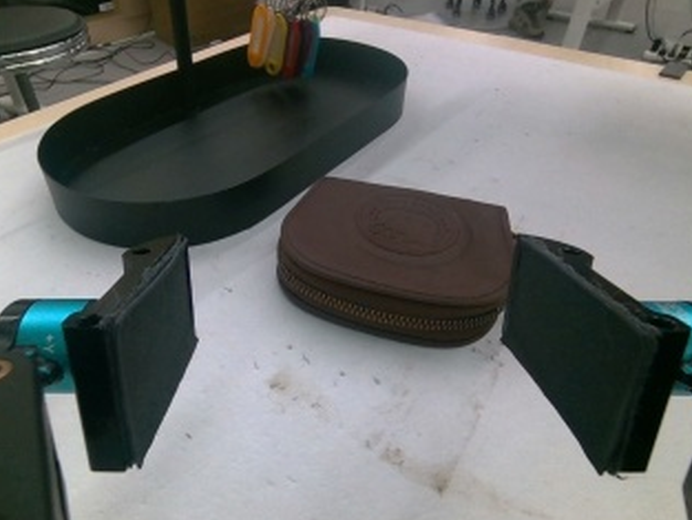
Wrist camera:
less depth (the spot at pixel <149, 375> vs the brown zipped pouch near <403, 255>): the spot at pixel <149, 375>
3D distance between the spot at pixel <67, 116> and the brown zipped pouch near <403, 255>: 23.9 cm
the spot at pixel <600, 392> depth estimate: 8.0 cm
